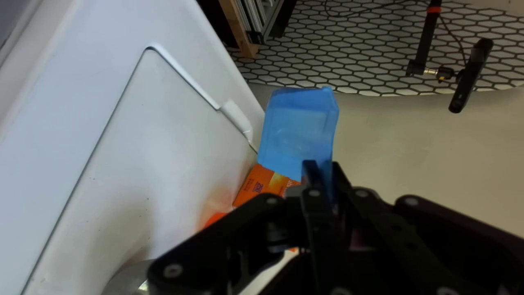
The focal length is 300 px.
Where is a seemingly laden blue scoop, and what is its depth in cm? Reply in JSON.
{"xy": [301, 119], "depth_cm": 17.6}
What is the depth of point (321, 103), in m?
0.172
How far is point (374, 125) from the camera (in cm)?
88.3
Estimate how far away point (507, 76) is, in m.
0.771
